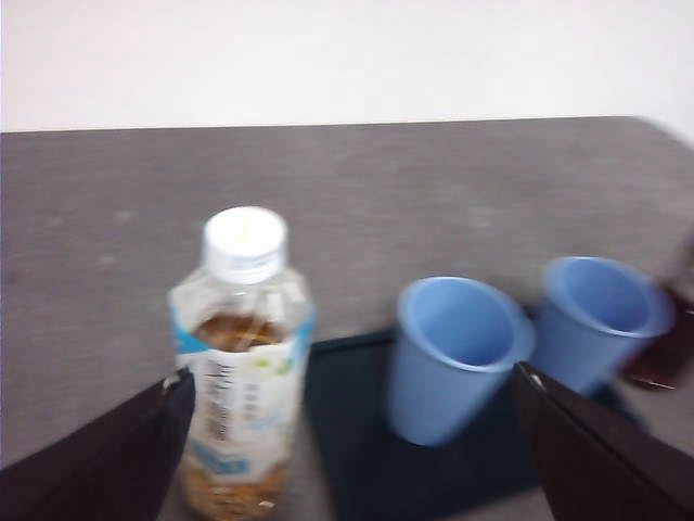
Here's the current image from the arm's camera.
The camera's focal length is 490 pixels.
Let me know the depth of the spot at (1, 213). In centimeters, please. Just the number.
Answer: 49.8
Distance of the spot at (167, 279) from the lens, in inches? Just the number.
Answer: 18.3
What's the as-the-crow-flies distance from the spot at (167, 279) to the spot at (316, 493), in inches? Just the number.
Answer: 9.6
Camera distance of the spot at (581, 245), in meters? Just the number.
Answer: 0.617
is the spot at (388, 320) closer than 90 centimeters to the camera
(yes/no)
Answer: yes
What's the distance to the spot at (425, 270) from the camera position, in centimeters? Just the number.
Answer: 53.3
